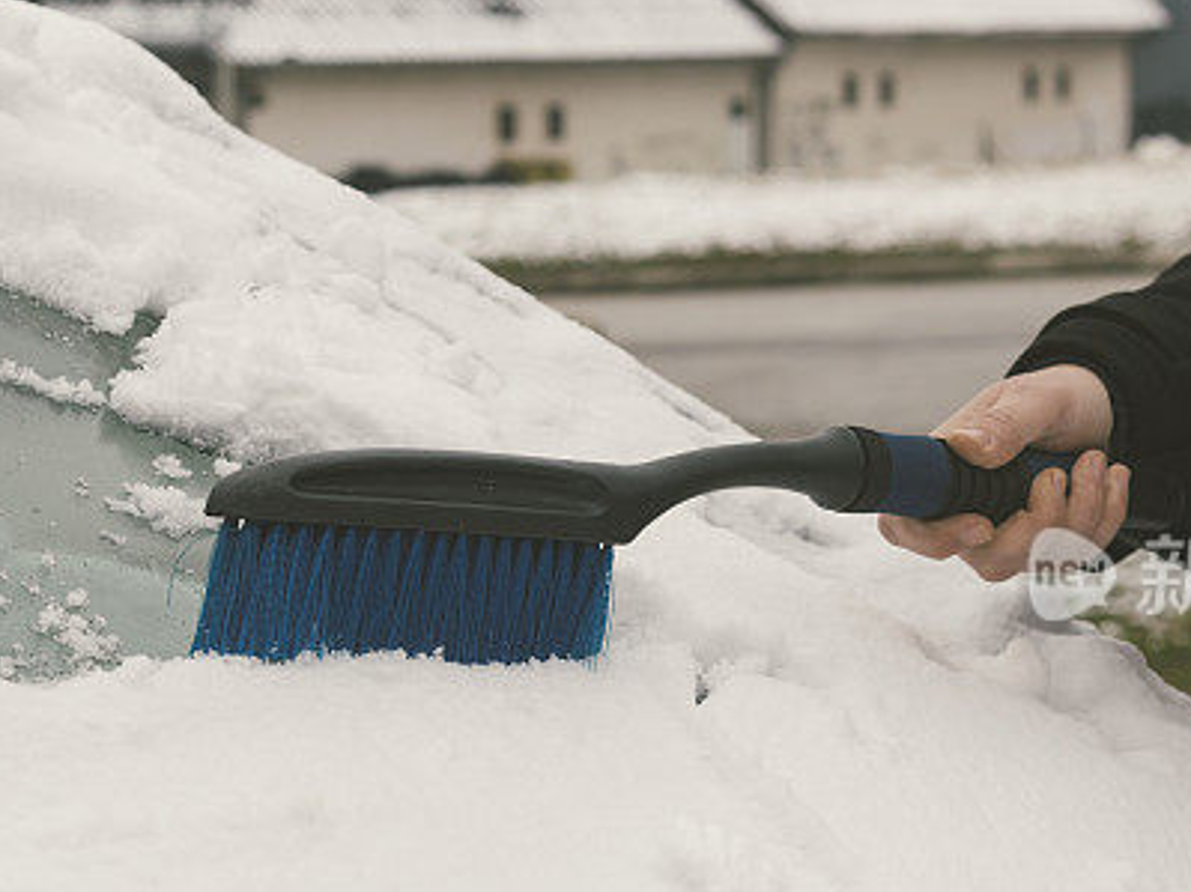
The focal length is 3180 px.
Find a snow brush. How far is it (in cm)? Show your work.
Position in the image: (538, 535)
Endpoints: (207, 580), (1174, 481)
Apparent size = sqrt((1174 - 207)^2 + (580 - 481)^2) = 972 px
True size ≈ 55.9 cm
Depth = focal length * true size / apparent size = 3180 * 55.9 / 972 = 182.9 cm
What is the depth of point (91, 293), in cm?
186.5
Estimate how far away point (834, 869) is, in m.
1.80
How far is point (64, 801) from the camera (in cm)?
177.5
